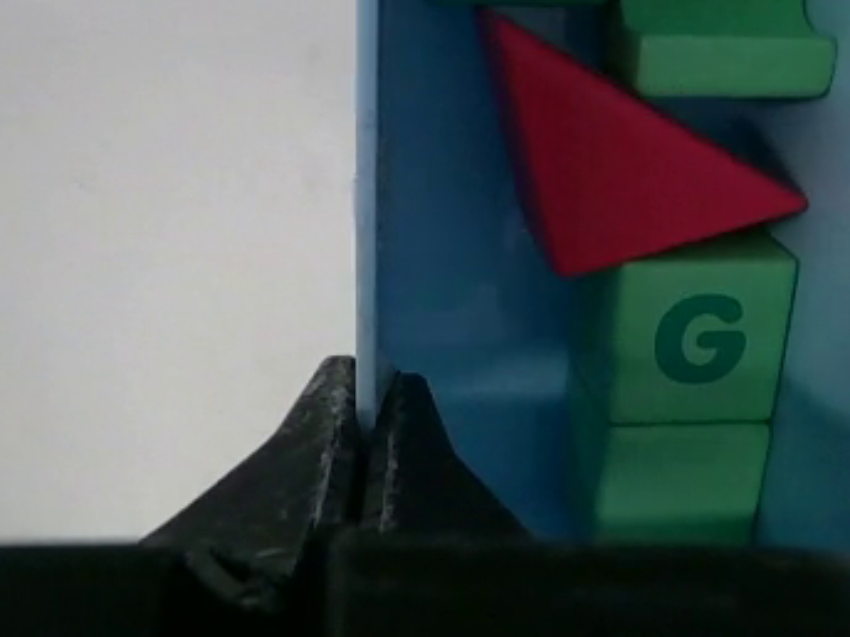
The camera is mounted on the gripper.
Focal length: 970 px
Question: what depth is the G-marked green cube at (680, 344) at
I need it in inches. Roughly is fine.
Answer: 6

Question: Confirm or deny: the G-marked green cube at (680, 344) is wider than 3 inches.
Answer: No.

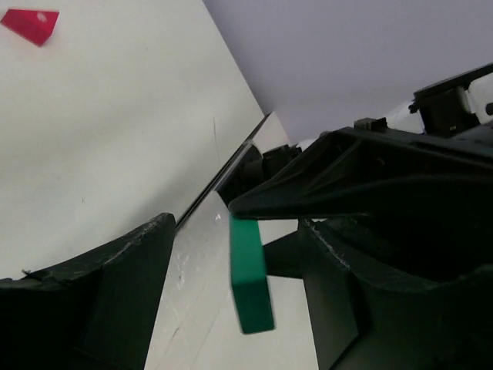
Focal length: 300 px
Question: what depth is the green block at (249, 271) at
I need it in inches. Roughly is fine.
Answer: 5

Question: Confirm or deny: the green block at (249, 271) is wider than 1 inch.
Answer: No.

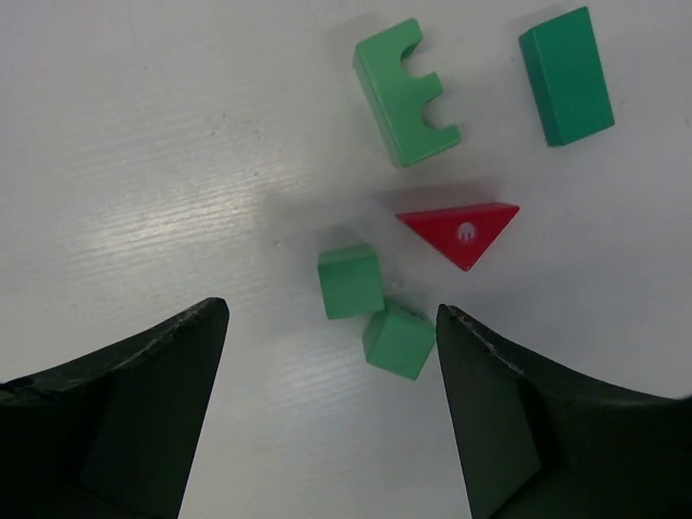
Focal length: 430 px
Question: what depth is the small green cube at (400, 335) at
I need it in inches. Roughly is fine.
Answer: 9

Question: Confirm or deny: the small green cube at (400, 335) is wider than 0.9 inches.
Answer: Yes.

